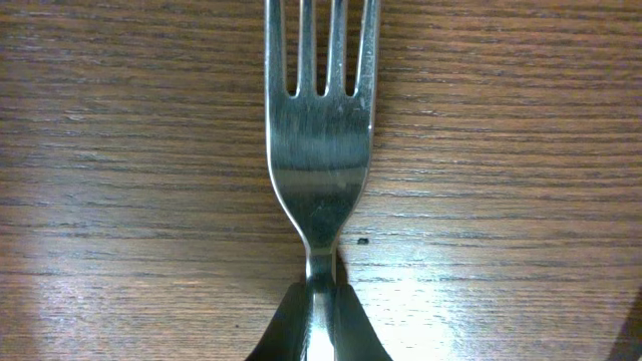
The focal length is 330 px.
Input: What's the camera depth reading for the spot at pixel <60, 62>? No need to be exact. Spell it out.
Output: Eight centimetres
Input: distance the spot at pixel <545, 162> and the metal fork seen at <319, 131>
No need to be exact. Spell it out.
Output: Six centimetres
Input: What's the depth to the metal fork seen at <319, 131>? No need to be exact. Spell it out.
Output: Eight centimetres
